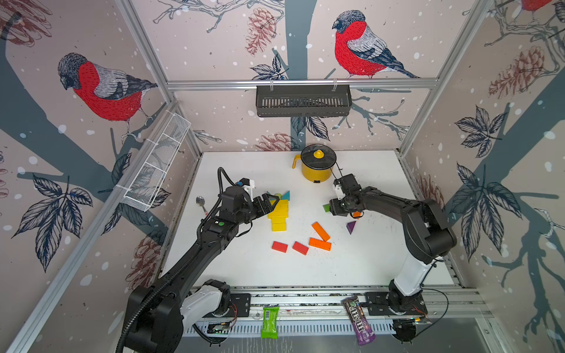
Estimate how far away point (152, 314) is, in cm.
43.9
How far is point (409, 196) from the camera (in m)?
1.060
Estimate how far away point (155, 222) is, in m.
0.902
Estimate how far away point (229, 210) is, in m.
0.622
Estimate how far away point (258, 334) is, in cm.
70.4
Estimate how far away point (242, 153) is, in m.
1.259
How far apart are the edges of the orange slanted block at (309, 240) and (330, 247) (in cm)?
9.2
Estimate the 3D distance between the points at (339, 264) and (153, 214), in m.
0.784
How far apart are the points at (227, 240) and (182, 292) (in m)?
0.175
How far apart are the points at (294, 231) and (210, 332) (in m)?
0.452
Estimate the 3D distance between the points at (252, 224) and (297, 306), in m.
0.340
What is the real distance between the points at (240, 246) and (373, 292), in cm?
53.9
